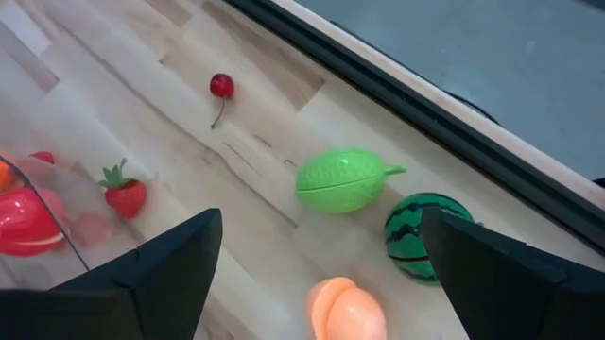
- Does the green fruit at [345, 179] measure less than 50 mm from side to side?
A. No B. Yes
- A
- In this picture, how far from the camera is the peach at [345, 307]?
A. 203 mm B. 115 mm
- A
